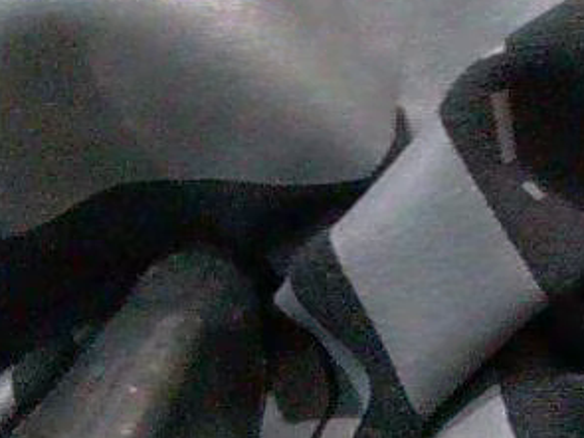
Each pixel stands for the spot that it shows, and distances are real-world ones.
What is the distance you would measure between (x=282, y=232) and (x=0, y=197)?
3.2 cm

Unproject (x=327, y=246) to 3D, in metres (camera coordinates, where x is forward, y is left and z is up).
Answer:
(0.096, -0.005, -0.003)

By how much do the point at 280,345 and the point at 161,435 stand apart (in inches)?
1.09

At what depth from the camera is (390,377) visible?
87mm

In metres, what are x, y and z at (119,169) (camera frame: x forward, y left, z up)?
(0.089, 0.018, 0.005)

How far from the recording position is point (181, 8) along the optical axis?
0.291 ft

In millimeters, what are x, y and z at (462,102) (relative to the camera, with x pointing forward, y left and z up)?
(86, -19, 13)

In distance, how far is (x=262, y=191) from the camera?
0.303 ft

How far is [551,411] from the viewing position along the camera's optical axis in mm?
82

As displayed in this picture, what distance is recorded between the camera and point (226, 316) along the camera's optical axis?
8.9cm

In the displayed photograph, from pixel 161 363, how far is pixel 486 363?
37mm

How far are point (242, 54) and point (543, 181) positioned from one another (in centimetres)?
3.7

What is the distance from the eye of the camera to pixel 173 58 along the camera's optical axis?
88 mm

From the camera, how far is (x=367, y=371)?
8.8cm

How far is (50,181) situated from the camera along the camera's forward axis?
9.4 centimetres

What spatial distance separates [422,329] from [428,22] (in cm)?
3.8

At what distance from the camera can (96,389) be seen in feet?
0.230
